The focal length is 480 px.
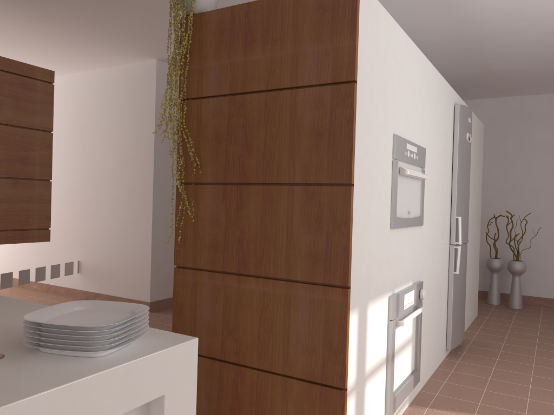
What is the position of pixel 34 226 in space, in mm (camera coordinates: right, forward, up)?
(-1653, 3276, -127)

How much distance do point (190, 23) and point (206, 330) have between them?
1.44 meters

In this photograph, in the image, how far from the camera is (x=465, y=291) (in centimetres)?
389

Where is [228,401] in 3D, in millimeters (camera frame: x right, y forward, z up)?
(-219, 2146, -870)

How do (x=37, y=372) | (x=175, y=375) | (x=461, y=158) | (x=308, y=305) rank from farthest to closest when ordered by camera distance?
1. (x=461, y=158)
2. (x=308, y=305)
3. (x=175, y=375)
4. (x=37, y=372)

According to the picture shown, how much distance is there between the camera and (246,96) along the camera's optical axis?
2106mm

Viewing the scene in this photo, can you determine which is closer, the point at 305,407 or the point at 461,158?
the point at 305,407

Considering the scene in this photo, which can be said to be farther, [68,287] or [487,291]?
[487,291]

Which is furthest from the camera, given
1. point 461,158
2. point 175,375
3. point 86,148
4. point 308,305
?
point 86,148

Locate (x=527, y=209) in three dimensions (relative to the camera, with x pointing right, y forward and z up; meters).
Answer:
(3.00, 5.74, -0.02)

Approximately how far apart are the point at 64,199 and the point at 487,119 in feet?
16.9

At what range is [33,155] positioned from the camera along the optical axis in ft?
10.7

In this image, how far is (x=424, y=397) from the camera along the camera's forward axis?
2825 millimetres

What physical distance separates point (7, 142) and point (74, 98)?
2.43 meters

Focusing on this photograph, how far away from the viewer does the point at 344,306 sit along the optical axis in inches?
73.5

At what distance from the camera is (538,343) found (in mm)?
4031

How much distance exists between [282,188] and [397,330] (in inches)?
39.5

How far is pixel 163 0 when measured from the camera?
3.31m

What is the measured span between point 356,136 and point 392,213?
0.57 metres

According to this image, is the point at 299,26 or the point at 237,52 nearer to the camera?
the point at 299,26

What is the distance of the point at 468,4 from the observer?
323 centimetres

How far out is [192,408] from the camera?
3.67 ft

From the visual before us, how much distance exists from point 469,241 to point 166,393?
396 cm
